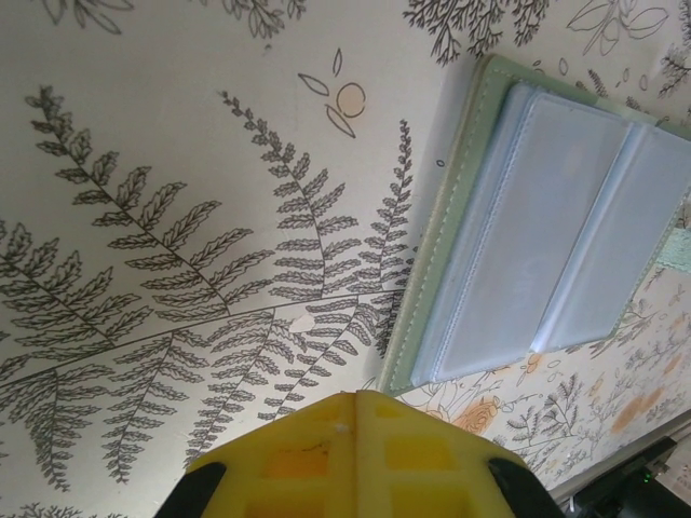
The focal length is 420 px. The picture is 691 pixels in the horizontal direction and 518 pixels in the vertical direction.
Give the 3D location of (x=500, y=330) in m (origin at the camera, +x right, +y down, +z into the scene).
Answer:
(0.054, 0.026, 0.151)

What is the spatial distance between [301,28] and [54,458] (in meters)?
0.107

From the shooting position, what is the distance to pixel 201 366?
10.3 centimetres

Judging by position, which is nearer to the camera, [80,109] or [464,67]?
[80,109]

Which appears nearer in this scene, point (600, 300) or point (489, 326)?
point (489, 326)

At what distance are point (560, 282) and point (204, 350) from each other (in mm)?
131

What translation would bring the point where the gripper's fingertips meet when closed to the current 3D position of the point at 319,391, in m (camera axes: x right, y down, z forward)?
(-0.011, 0.006, 0.036)

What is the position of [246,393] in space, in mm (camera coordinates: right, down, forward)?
(-28, 36, 114)

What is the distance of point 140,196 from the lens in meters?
0.079

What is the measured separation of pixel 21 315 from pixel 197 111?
5.0 cm

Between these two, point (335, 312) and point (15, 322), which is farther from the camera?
point (335, 312)

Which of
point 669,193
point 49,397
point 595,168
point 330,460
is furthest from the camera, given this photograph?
point 669,193

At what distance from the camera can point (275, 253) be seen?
0.327 feet

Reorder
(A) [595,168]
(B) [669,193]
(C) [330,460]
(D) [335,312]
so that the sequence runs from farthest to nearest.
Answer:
(B) [669,193] > (A) [595,168] > (D) [335,312] > (C) [330,460]

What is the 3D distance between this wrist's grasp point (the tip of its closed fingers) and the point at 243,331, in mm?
34

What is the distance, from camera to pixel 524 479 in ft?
0.191

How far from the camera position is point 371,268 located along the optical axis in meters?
0.118

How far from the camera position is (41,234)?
0.073 metres

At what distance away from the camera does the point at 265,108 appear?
84 millimetres

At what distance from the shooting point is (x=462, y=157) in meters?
0.108

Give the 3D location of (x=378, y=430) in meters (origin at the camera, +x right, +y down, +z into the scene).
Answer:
(0.005, 0.030, 0.073)

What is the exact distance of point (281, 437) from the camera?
0.072 meters

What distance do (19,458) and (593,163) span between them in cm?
17.4

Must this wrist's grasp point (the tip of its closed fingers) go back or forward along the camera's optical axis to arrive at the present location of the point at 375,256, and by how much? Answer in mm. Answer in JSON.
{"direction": "forward", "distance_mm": 23}

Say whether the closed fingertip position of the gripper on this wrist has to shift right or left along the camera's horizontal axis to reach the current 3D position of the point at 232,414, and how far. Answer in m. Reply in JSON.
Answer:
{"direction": "left", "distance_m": 0.034}

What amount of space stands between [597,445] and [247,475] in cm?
36.0
